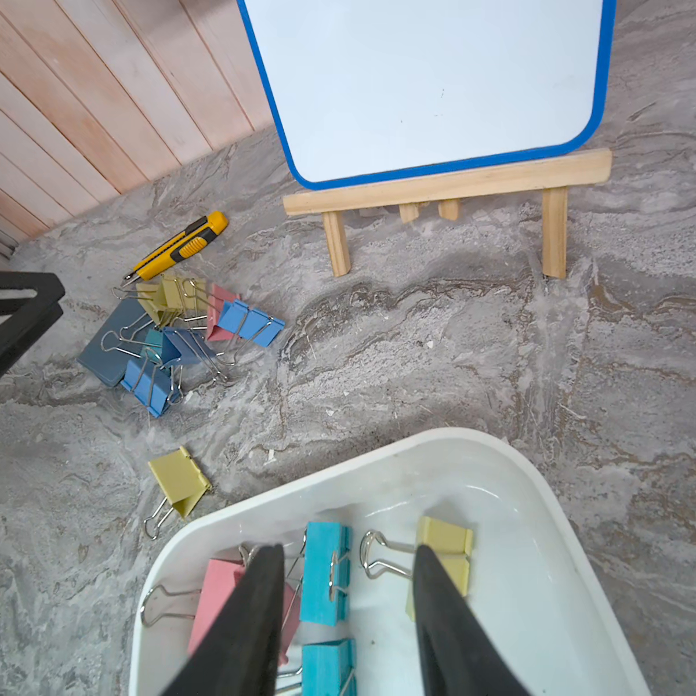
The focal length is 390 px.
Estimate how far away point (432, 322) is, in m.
0.321
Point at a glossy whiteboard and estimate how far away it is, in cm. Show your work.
Position in the image: (414, 88)
Opposite edges: (267, 94), (604, 94)
Size in the image = 604 - 267 = 337 px
Physical size ≈ 21.9 cm
Depth = focal length * physical size / size in the image = 390 * 21.9 / 337 = 25.3 cm
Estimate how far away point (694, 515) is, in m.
0.208
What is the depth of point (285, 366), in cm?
36.4
